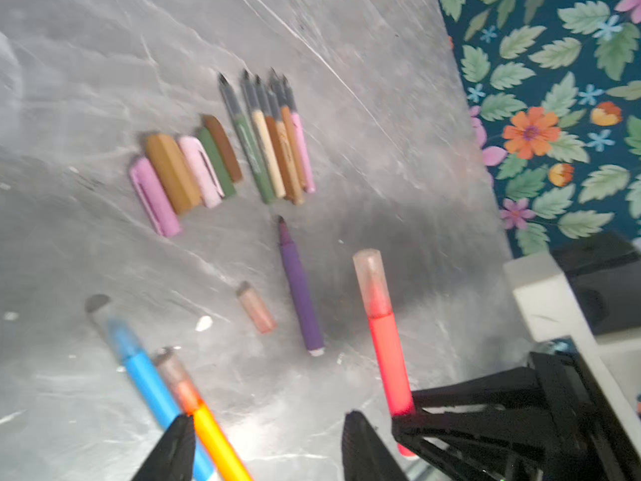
From the loose translucent cap seen at 258,307 to the spot at pixel 189,70 it is 0.21 metres.
The depth of the uncapped purple marker seen at 300,291 is 0.31 metres.
From where the picture was taken, the loose translucent cap seen at 258,307 is about 0.27 metres away.
